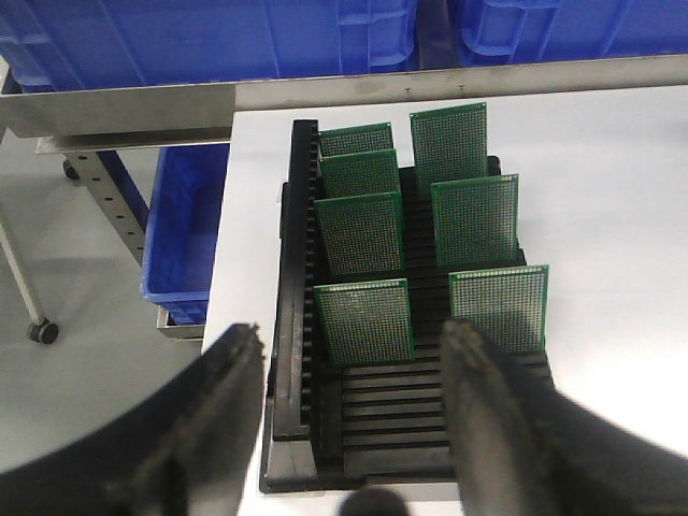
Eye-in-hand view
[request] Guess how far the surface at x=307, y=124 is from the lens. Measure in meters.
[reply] 0.419 m or so.
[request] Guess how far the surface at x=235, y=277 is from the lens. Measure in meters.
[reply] 0.447 m or so.
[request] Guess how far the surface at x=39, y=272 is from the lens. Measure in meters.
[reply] 1.382 m or so.
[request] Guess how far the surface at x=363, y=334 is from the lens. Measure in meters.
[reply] 0.358 m or so.
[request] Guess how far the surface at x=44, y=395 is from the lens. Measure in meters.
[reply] 1.194 m or so.
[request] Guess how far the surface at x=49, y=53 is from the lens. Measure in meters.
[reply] 0.506 m or so.
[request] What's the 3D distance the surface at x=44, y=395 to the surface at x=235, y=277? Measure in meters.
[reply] roughly 1.001 m
